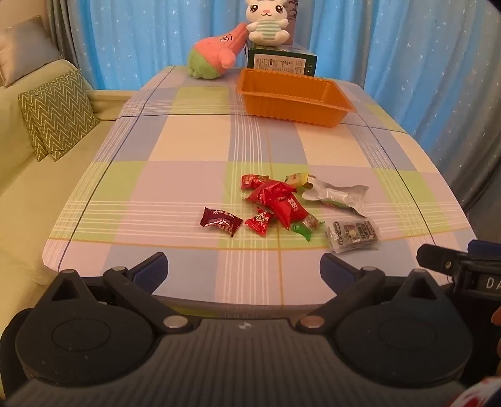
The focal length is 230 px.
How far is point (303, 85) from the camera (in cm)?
59.2
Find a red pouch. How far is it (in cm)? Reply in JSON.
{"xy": [287, 209], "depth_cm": 29.8}
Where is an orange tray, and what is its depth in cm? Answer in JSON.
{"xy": [291, 105], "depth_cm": 46.4}
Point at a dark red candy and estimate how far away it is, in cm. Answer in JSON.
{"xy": [225, 221], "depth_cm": 29.6}
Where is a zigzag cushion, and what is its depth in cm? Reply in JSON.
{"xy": [58, 106], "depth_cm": 79.9}
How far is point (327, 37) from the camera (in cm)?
77.7
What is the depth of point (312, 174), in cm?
39.8
